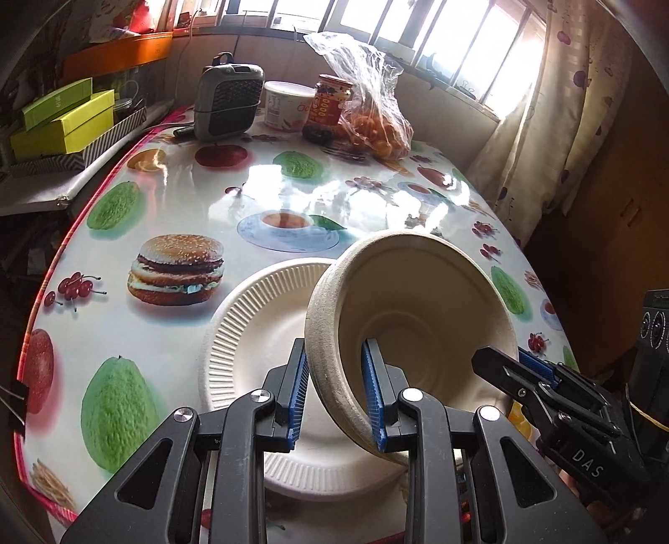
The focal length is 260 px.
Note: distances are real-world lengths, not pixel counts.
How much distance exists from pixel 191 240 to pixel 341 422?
0.22 metres

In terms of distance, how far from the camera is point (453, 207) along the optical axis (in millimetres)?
444

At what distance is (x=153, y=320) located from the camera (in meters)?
0.17

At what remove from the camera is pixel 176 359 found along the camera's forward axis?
157 mm

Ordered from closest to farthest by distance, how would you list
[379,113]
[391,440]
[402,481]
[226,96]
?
[391,440], [402,481], [226,96], [379,113]

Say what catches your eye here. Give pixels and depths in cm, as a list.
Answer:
- paper bowl (412, 318): 16.5 cm
- fruit-printed tablecloth (167, 218): 23.0 cm
- jar (333, 101): 37.2 cm
- ridged paper plate (247, 331): 16.5 cm
- tub (287, 103): 39.1 cm

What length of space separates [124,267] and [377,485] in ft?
0.89

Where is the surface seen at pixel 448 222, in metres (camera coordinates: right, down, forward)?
(0.194, -0.098, 0.395)

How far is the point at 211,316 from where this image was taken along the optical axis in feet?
0.61

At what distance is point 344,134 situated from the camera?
1.494 ft

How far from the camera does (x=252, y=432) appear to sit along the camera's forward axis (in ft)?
0.20

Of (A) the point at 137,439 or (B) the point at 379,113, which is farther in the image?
(B) the point at 379,113

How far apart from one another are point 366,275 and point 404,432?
9.2cm

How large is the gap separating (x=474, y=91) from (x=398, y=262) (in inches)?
34.78

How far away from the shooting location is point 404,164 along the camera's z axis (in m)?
0.51

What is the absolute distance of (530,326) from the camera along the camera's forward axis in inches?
11.80

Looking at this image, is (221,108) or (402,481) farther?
(221,108)

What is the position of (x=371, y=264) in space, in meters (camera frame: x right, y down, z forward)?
(0.021, -0.009, 0.141)
